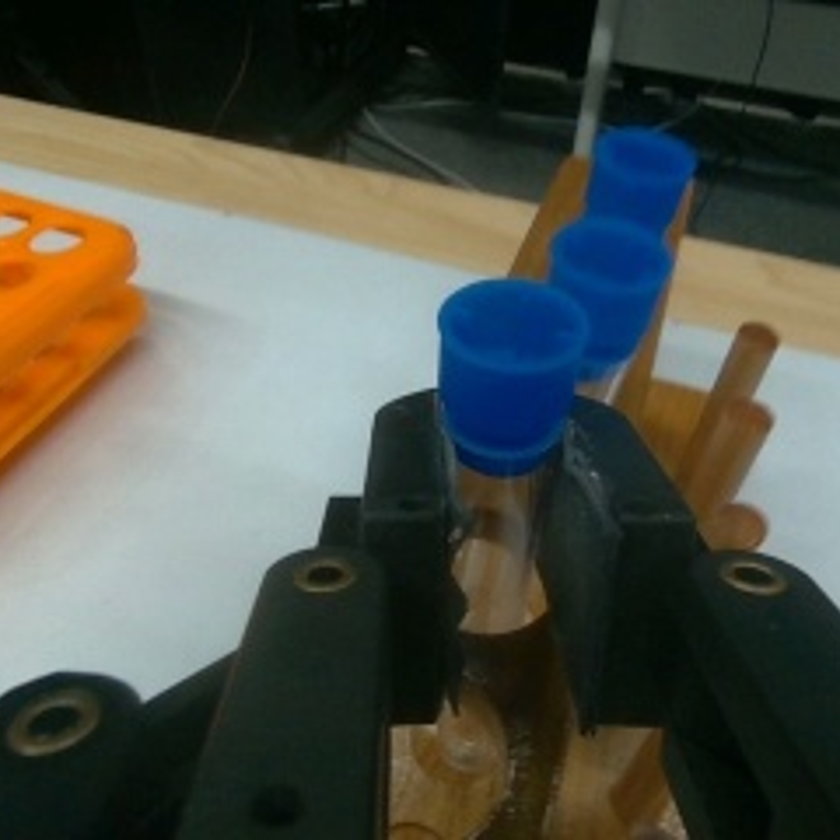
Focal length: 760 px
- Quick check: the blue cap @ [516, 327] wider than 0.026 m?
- no
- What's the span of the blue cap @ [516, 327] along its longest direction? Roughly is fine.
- About 0.02 m.
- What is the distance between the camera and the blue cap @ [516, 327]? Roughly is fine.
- Roughly 0.07 m.
